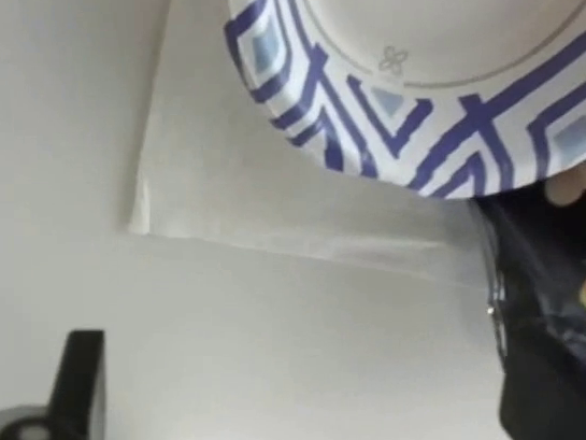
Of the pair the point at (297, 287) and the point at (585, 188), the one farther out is the point at (297, 287).
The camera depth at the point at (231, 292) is 12.2 inches.
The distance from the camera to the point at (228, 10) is 8.7 inches.
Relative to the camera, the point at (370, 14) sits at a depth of 10.3 inches.
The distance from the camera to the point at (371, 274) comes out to 12.4 inches.
